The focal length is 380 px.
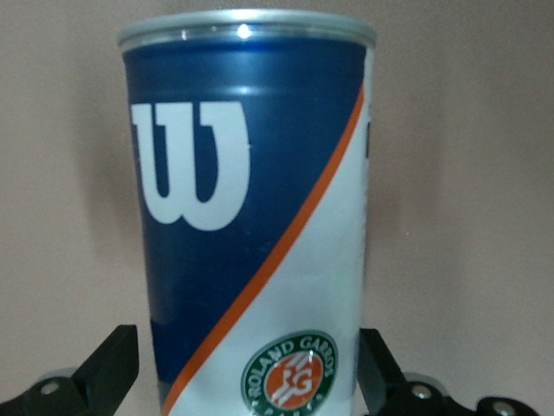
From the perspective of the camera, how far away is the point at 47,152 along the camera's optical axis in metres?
0.161

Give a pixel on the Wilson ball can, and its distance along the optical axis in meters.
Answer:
(250,212), 0.088 meters

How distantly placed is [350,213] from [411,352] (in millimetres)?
120

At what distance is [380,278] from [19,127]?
0.174m

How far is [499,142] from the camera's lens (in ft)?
0.518

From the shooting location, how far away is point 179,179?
0.089m

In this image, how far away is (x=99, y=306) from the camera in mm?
180

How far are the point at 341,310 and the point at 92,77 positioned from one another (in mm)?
135

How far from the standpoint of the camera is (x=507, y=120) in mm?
155

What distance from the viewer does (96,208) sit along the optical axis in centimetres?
16.8

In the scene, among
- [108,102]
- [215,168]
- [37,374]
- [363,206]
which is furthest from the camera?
[37,374]

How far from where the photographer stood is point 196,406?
105mm

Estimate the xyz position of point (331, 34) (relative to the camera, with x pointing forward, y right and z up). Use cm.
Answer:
(8.2, 1.2, 3.8)

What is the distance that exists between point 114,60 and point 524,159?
0.580ft

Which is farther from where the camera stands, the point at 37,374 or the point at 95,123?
the point at 37,374

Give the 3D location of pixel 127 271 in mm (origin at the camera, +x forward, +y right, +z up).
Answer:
(175, -70, -30)

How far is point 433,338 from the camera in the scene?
182 mm

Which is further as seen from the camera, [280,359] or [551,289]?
[551,289]
